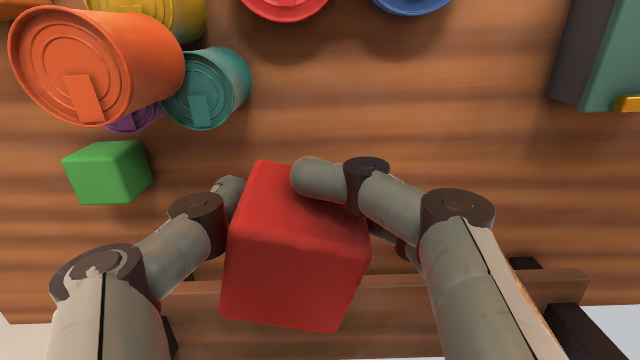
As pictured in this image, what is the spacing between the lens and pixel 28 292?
0.410 metres

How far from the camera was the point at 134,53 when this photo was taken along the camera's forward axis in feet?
0.514

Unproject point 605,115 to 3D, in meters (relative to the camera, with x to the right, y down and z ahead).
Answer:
(0.287, -0.065, 0.300)

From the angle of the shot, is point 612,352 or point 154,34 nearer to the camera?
point 154,34

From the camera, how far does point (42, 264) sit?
38.8 cm

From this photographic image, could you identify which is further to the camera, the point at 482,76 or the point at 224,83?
the point at 482,76

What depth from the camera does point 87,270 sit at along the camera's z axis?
74 millimetres

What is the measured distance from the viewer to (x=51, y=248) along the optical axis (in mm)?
376

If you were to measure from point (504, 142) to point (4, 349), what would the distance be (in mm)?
949

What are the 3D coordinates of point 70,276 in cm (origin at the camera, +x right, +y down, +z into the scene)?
(-6.1, 2.4, 7.3)

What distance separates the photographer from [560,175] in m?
0.330

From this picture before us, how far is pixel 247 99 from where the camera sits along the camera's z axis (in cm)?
29.3

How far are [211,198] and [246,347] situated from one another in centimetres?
31.1

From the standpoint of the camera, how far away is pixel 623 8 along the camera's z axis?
210 mm

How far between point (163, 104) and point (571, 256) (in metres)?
0.493

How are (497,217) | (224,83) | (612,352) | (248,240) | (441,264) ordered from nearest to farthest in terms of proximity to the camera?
(441,264)
(248,240)
(224,83)
(612,352)
(497,217)

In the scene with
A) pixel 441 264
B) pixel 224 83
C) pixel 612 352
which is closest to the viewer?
pixel 441 264

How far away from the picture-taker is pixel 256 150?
1.039 ft

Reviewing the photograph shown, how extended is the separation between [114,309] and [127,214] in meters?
0.343

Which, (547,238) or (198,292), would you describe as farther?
(547,238)

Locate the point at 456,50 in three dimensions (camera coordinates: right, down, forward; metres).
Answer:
(0.125, -0.118, 0.273)

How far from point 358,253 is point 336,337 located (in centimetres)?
28.7

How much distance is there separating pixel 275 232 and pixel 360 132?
0.228m
